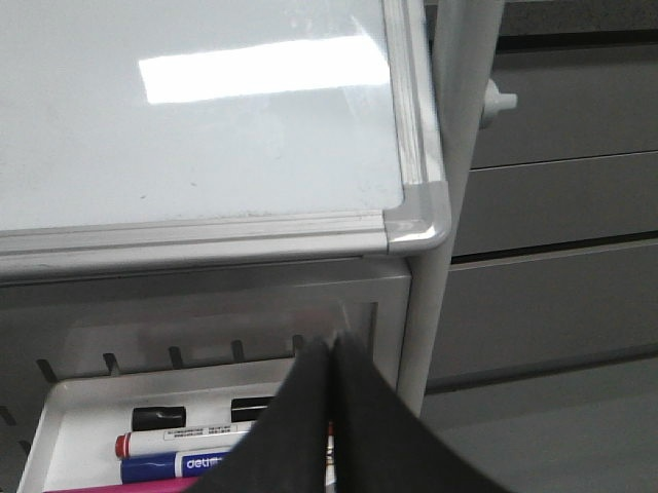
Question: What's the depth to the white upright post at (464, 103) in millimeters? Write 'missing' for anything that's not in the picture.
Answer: Approx. 240 millimetres.

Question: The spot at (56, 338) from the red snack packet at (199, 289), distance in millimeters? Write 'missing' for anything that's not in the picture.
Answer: missing

